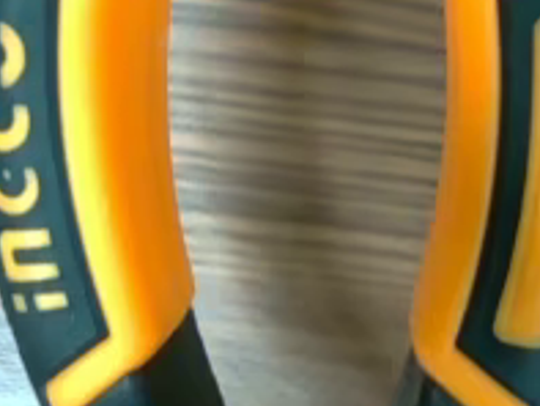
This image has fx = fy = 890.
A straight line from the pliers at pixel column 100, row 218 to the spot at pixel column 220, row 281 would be 65 mm long.
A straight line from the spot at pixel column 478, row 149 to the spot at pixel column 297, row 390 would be 79 mm long.
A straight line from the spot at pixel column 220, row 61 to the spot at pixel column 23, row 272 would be 62 mm long.
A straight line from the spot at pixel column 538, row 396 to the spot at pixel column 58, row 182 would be 42 mm long.
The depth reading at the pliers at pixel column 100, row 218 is 72 mm.
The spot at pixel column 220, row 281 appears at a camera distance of 137 mm.
